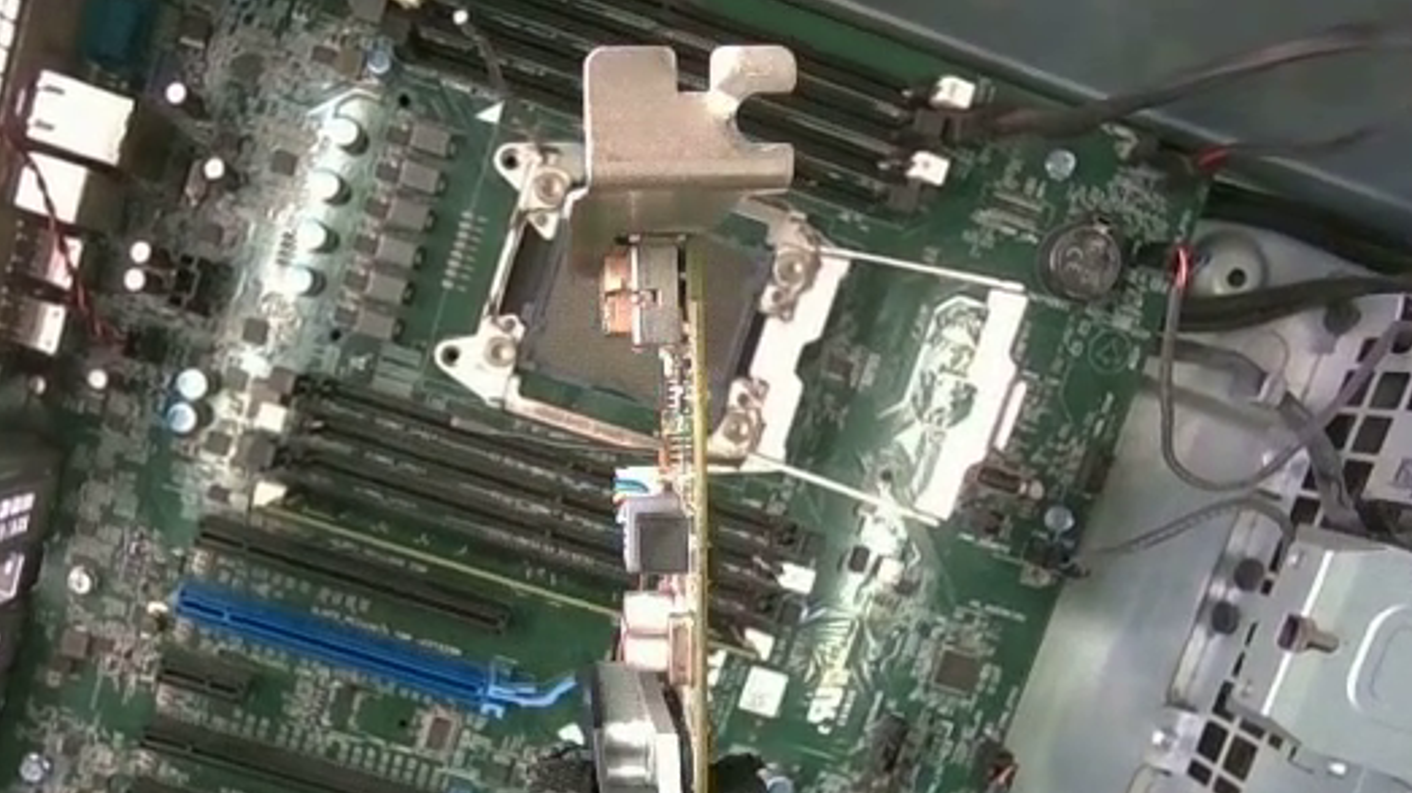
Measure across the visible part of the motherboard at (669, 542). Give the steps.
Real span: about 29.0 cm
Endpoints: (66, 343), (1029, 662)
Apparent span = sqrt((1029 - 66)^2 + (662 - 343)^2) = 1014 px
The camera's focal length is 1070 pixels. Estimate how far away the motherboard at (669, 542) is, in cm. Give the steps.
Distance = focal length * real span / apparent span = 1070 * 29.0 / 1014 = 30.6 cm
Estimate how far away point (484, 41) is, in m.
0.28
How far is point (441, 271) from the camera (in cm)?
29.4
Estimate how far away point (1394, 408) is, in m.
0.29
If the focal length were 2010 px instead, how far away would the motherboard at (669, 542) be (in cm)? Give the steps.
Distance = focal length * real span / apparent span = 2010 * 29.0 / 1014 = 57.5 cm
